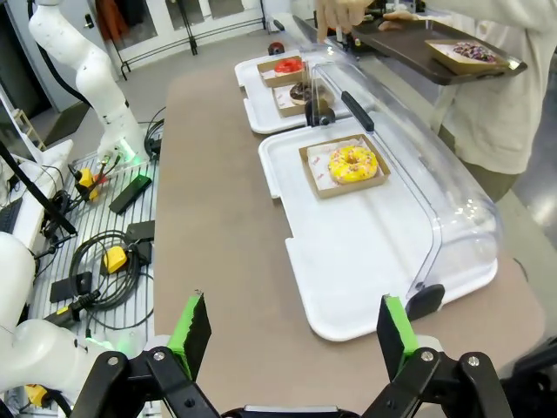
**Question:** Does the camera see point (255, 397) from a shorter distance than point (213, 295)?
**Answer:** Yes

**Question:** Distance from camera to point (379, 94): does it exceed 10 in?
**Answer:** Yes

**Question:** How far into the scene is point (481, 347), counting from the camera? Report lengths in inches. Number only.
**Answer:** 14.0

